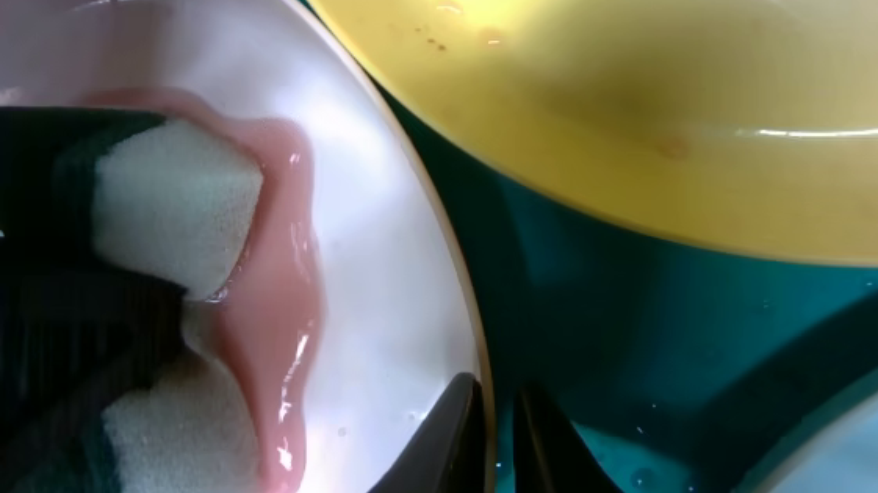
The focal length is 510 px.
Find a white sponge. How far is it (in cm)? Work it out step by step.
Pixel: (179, 180)
Endpoints: (139, 271), (204, 130)
Apparent span = sqrt((204 - 139)^2 + (271 - 130)^2) = 155 px
Physical span: about 3.2 cm
Depth = focal length * physical span / apparent span = 510 * 3.2 / 155 = 10.5 cm
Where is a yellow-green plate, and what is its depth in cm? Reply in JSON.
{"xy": [731, 86], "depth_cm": 8.6}
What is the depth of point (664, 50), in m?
0.088
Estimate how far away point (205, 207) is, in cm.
10.5
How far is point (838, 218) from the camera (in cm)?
7.6
